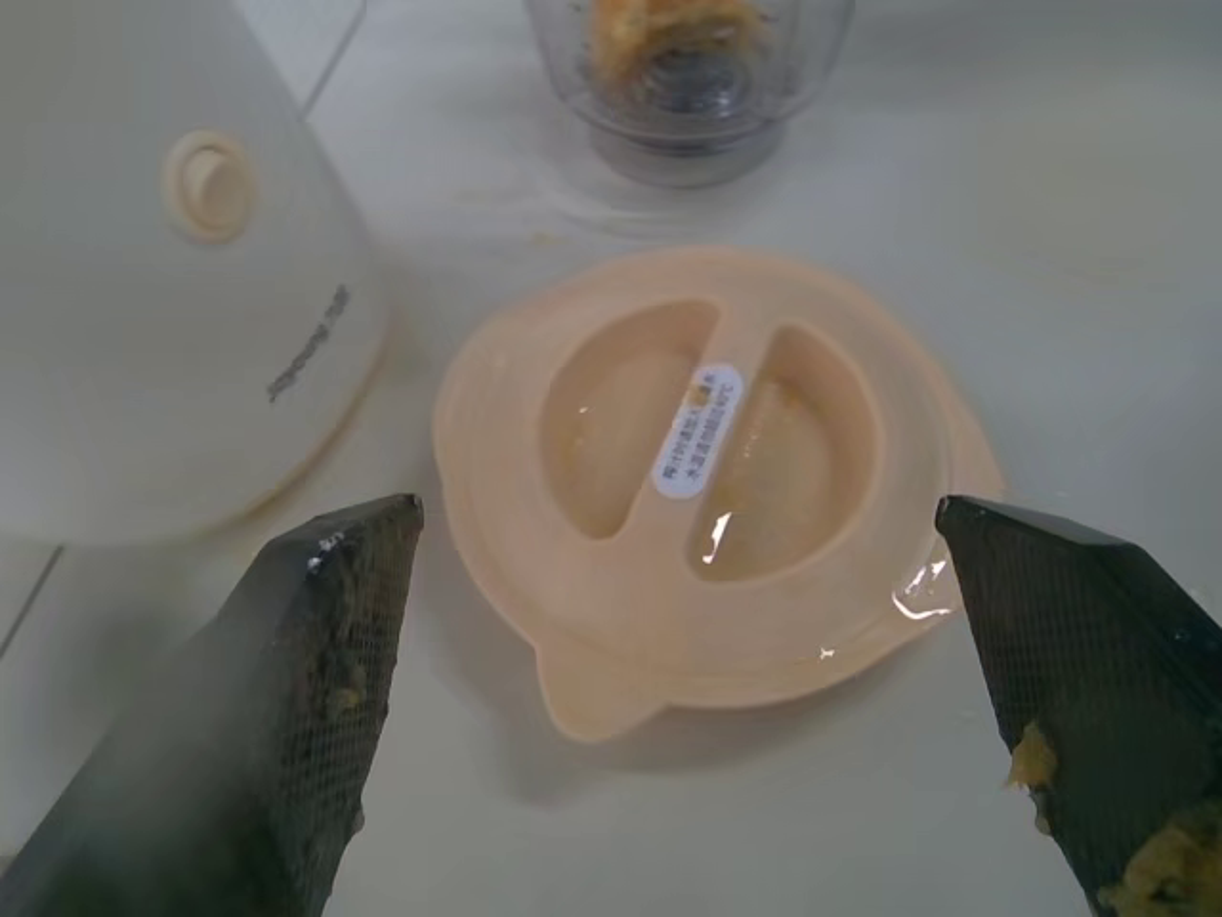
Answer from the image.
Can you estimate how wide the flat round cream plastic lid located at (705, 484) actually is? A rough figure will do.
127 millimeters
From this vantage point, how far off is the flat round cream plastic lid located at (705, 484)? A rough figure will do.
170 millimeters
